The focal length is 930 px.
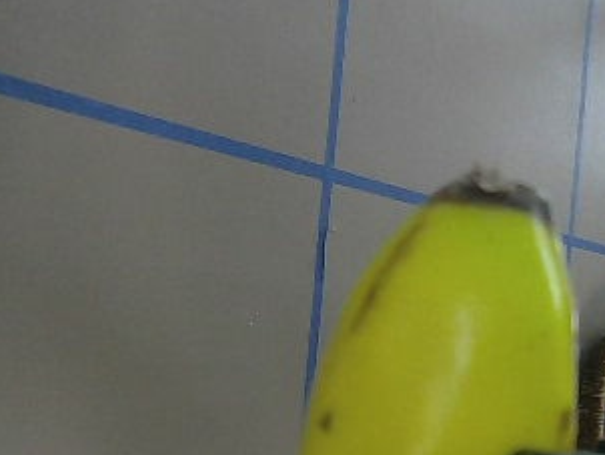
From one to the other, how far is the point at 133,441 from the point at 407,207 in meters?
0.309

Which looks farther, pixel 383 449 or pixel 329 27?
pixel 329 27

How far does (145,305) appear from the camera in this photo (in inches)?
20.74

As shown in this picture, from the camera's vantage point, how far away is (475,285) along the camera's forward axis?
12.7 cm

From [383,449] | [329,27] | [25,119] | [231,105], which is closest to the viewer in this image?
[383,449]

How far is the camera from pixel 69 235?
486 mm

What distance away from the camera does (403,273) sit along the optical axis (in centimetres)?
13.1

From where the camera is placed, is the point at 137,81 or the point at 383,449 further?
the point at 137,81

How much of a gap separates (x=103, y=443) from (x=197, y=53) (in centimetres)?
23.3

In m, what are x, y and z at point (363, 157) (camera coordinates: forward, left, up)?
(0.686, -0.044, 0.050)

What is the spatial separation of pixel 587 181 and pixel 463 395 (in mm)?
911

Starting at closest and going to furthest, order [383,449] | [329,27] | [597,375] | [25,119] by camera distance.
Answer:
1. [383,449]
2. [25,119]
3. [329,27]
4. [597,375]

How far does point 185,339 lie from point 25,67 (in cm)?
18.1

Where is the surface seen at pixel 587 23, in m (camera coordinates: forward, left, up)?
(0.971, -0.288, 0.205)

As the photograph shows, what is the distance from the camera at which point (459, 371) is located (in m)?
0.120

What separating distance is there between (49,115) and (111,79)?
46 mm

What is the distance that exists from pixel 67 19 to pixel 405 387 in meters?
0.412

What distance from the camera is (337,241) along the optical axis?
66.2 cm

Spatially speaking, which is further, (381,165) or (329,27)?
(381,165)

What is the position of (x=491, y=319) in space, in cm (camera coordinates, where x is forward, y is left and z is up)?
(12.4, -2.5, -1.2)

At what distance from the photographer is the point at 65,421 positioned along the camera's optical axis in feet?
1.587

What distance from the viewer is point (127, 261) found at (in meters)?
0.517

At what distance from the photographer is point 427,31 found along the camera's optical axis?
748 mm
